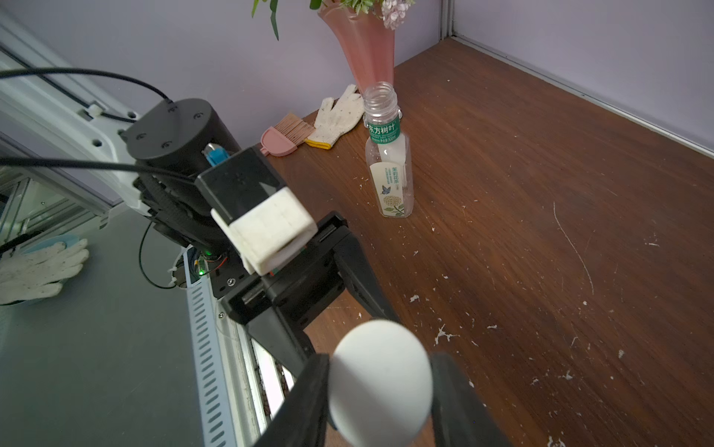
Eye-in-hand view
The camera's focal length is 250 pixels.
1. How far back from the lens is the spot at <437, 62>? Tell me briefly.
Approximately 27.5 inches.
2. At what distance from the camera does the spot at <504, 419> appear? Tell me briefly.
About 11.1 inches.
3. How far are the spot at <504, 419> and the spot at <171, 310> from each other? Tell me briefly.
20.4 inches
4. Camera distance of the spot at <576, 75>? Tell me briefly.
Looks like 20.1 inches.
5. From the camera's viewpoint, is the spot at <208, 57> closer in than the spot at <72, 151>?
no
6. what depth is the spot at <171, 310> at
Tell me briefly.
The spot at <171, 310> sits about 16.9 inches away.
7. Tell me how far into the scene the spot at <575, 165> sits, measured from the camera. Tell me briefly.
The depth is 17.4 inches.
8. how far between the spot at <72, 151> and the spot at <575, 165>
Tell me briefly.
26.5 inches or so.
